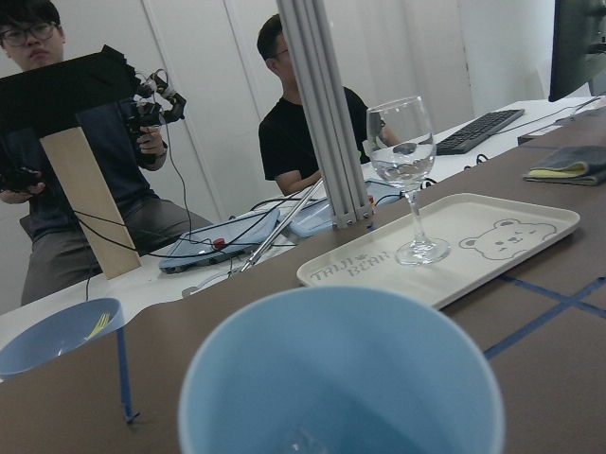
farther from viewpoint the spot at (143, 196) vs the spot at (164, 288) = The spot at (143, 196).
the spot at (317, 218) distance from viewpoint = 3.6 feet.
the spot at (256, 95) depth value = 8.6 feet.
